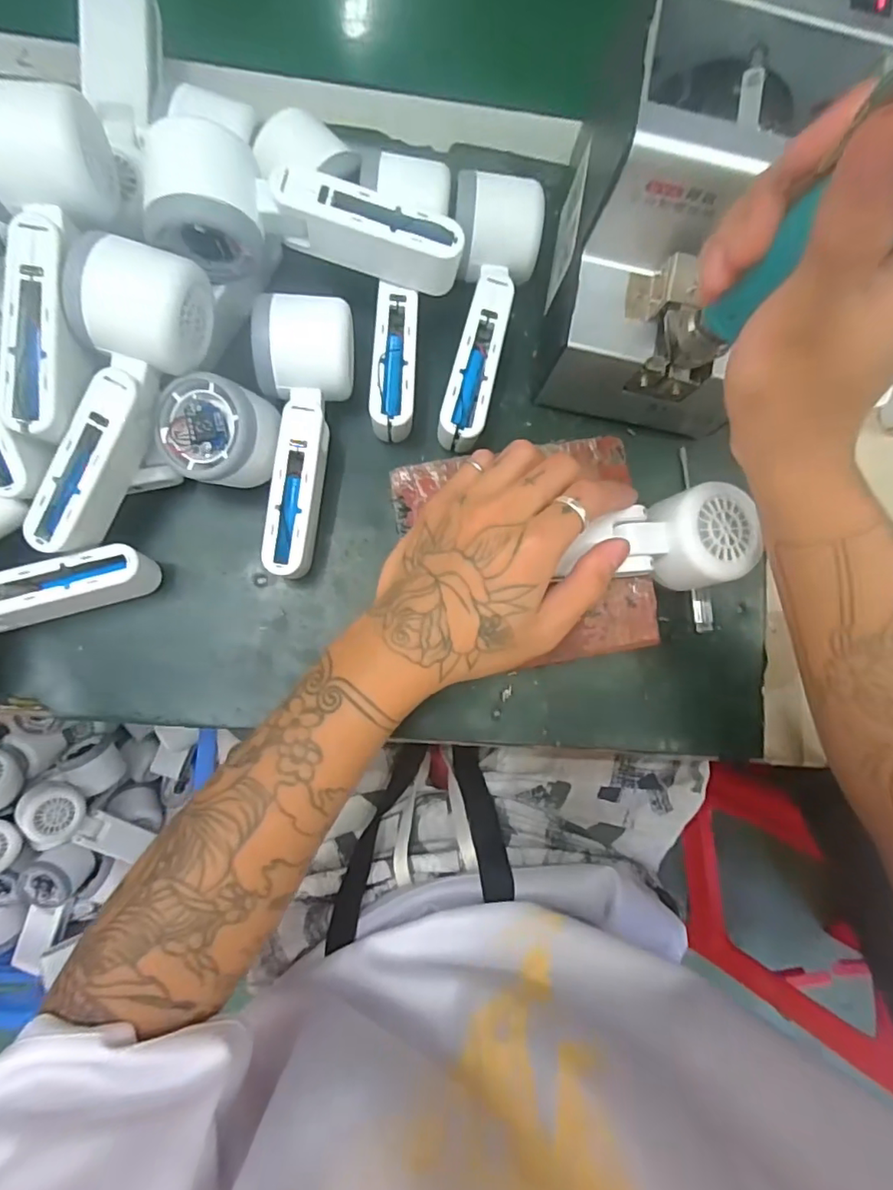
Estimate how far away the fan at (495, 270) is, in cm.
35.2
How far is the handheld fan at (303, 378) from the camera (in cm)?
33.5
